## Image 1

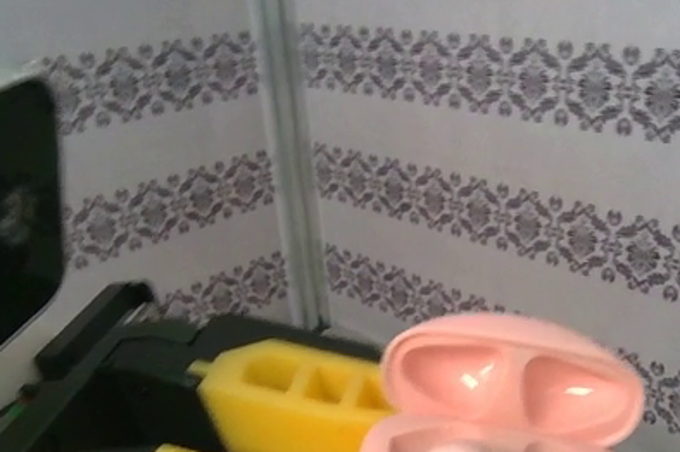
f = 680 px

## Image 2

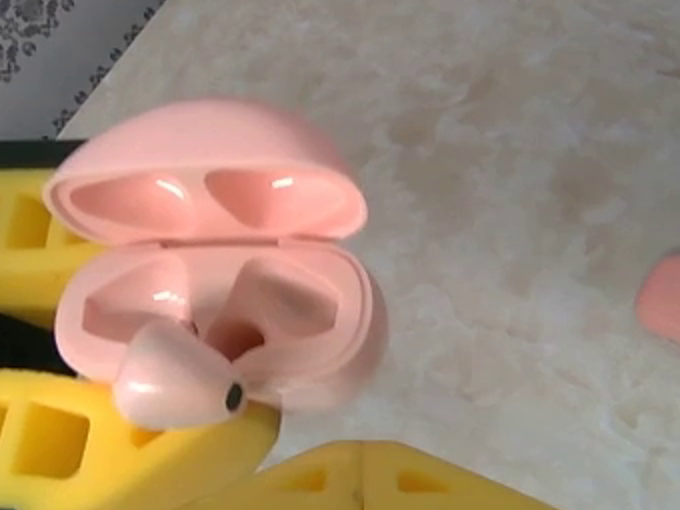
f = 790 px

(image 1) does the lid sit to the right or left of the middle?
right
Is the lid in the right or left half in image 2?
left
